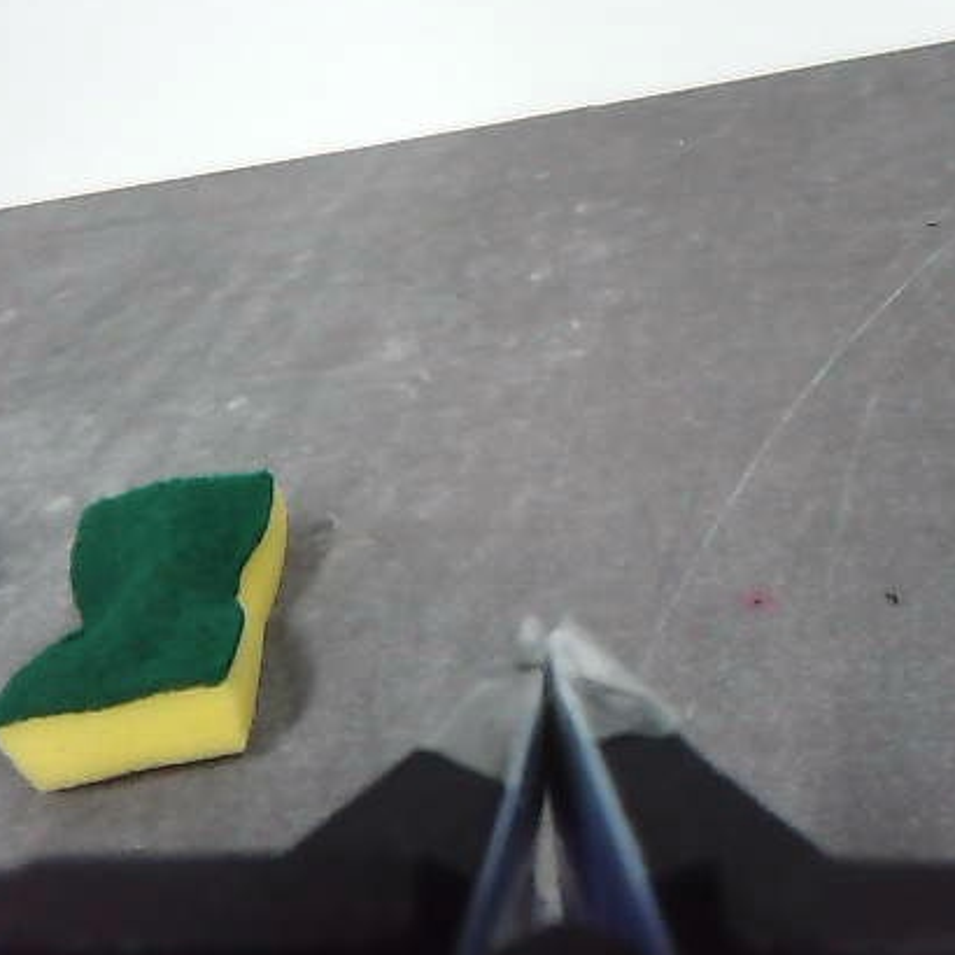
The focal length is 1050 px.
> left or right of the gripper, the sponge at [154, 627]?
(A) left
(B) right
(A) left
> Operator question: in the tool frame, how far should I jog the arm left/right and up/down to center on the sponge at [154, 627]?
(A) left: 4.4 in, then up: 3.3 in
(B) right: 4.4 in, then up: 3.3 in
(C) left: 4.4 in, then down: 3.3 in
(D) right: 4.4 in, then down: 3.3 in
(C) left: 4.4 in, then down: 3.3 in
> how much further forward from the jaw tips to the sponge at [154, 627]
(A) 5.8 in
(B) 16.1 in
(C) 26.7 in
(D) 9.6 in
(A) 5.8 in
